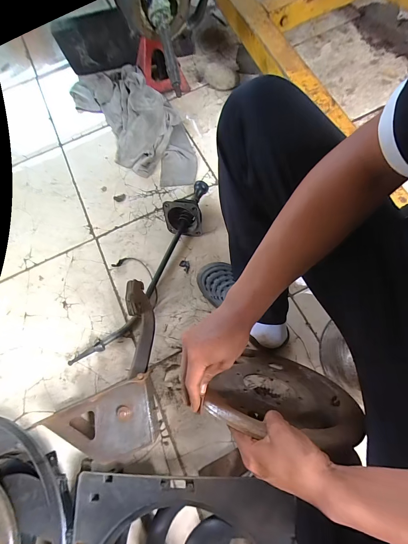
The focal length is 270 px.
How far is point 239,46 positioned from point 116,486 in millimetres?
1315

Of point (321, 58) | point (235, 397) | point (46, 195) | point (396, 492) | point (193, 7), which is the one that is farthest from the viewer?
point (193, 7)

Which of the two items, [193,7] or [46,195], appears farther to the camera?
[193,7]

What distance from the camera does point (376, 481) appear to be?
28.1 centimetres

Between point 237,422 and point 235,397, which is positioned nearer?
point 237,422

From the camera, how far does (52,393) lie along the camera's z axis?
644 mm

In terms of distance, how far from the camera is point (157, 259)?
29.19 inches

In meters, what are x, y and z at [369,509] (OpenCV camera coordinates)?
(0.161, 0.232, 0.264)

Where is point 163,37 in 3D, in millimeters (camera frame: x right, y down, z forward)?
(-100, -586, 674)

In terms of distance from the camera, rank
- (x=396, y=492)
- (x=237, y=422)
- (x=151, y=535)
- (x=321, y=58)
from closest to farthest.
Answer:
1. (x=396, y=492)
2. (x=237, y=422)
3. (x=151, y=535)
4. (x=321, y=58)

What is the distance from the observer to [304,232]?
31.1 cm

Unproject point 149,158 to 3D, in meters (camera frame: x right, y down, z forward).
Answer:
(-0.167, -0.344, 0.820)

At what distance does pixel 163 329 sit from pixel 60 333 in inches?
10.34

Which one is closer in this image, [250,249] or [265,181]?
[265,181]

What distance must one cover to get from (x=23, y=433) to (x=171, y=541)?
37.0 centimetres

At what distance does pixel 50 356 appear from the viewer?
0.671 metres

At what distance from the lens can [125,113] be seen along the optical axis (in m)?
0.878

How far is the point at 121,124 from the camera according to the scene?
0.878 m

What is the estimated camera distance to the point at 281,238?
0.327 m

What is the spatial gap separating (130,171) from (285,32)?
0.634 meters

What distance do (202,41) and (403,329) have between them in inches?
48.11

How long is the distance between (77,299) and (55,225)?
0.777 ft

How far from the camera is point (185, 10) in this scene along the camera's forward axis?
683mm
